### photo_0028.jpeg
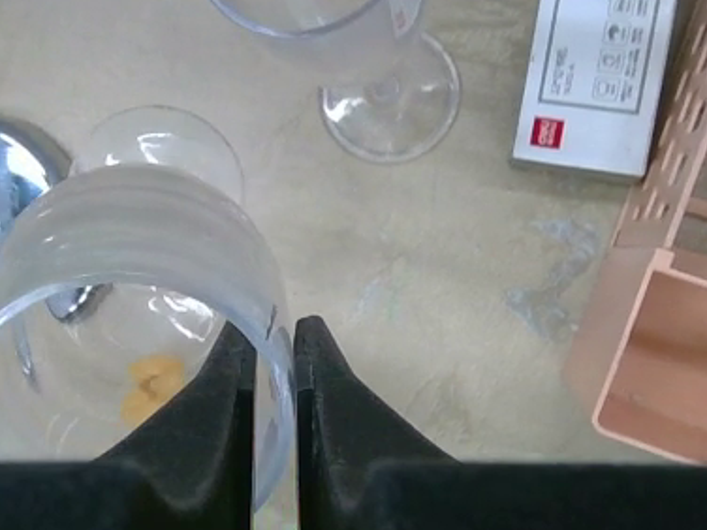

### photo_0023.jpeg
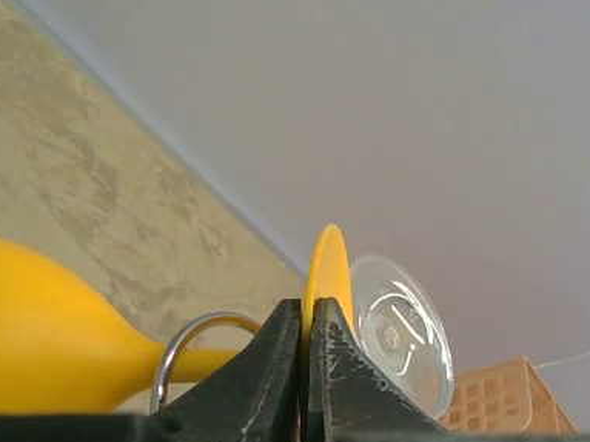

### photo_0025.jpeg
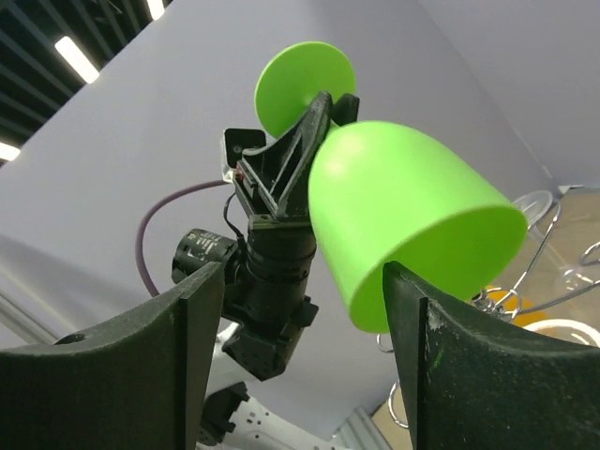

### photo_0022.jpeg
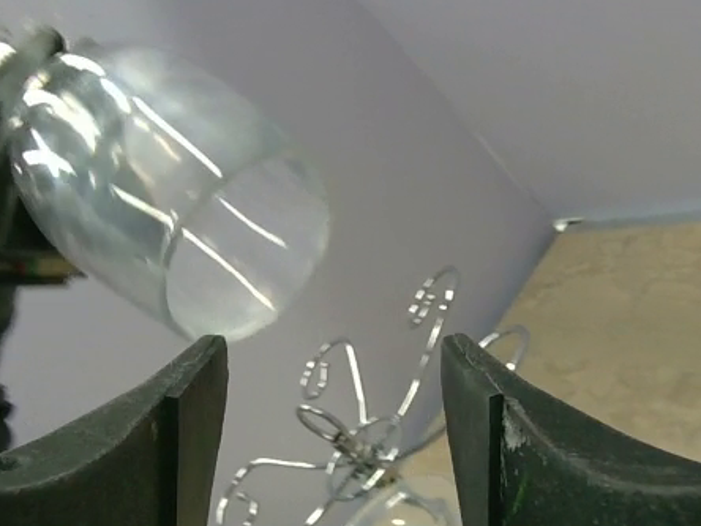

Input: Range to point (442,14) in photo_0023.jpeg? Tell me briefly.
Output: Close to 58.1 centimetres.
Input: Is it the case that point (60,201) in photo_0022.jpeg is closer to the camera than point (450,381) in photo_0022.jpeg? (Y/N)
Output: N
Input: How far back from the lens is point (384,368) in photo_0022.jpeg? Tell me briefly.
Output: Close to 91.3 centimetres.
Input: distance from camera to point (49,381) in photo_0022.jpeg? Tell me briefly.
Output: 74.7 centimetres or so.
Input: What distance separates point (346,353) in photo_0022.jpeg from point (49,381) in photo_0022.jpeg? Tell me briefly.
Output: About 39.1 centimetres apart.
